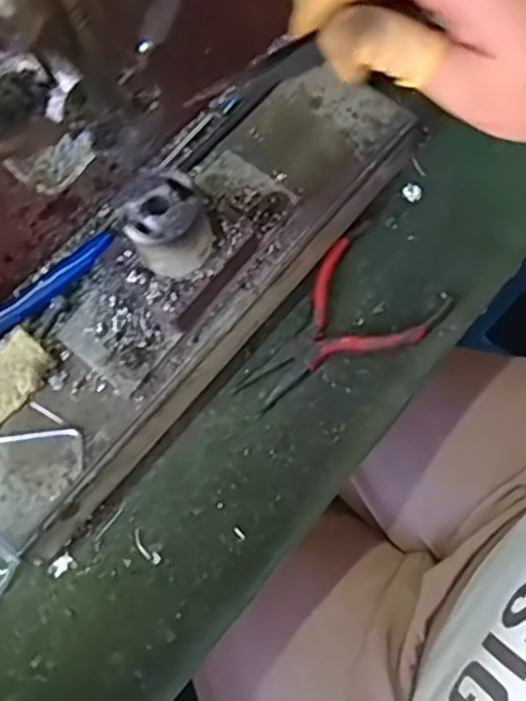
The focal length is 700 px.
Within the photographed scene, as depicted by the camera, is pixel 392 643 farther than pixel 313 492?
Yes

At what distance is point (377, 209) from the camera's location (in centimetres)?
40.6

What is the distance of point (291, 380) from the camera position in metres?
0.375

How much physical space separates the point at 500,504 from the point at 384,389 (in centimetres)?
17.5

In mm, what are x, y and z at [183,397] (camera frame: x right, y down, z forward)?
(-39, 23, 344)

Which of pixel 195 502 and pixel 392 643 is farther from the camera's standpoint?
pixel 392 643

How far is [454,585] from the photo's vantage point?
47.9cm

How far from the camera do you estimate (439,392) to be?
546 mm

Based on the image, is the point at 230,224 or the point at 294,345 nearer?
the point at 230,224

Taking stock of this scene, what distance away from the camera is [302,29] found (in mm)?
253

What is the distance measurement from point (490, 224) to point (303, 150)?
116 millimetres

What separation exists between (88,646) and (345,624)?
209 millimetres

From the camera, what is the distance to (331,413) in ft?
1.232

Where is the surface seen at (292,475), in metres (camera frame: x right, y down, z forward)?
(0.016, 0.066, 0.368)

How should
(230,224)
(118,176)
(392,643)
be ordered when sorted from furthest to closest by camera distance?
(392,643)
(118,176)
(230,224)

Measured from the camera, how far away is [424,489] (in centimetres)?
54.3

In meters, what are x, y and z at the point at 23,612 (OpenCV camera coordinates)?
(-0.122, 0.133, 0.357)

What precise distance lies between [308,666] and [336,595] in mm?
51

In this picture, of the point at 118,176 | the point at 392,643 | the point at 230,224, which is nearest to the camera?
the point at 230,224

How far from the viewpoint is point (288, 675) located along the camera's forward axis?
1.637 ft

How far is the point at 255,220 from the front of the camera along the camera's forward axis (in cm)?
34.4

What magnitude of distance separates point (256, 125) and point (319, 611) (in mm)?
339

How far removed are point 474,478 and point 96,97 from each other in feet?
1.399
